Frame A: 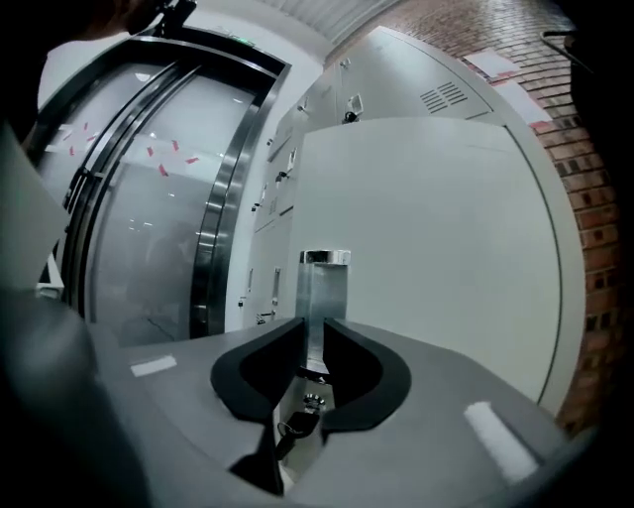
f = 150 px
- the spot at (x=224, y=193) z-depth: 0.809 metres
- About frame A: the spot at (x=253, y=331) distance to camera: 0.084 metres
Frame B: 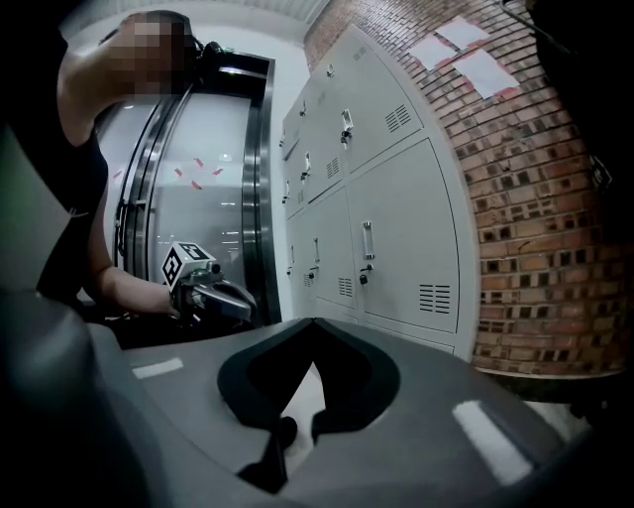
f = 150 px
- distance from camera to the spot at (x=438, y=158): 0.230 metres
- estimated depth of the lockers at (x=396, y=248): 0.341 metres
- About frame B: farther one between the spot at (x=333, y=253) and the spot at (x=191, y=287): the spot at (x=333, y=253)
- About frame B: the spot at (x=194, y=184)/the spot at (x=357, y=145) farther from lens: the spot at (x=194, y=184)
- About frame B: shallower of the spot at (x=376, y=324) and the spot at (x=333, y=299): the spot at (x=376, y=324)
